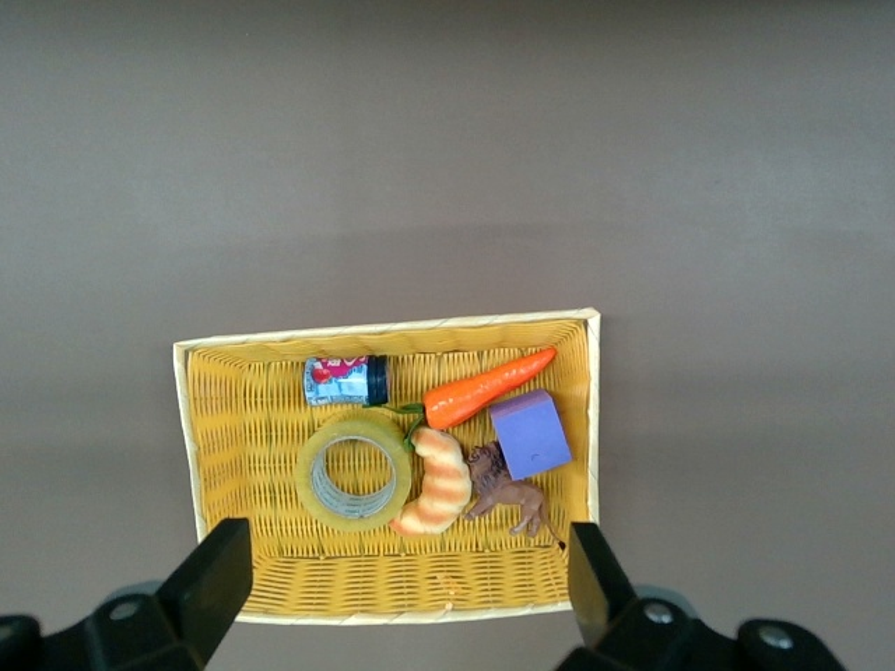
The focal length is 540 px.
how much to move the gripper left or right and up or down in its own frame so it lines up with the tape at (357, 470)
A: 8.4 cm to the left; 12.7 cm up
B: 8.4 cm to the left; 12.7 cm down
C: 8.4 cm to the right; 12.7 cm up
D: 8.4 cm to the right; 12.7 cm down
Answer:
B
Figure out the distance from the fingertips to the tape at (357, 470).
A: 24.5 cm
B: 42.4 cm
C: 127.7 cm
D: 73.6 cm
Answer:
B
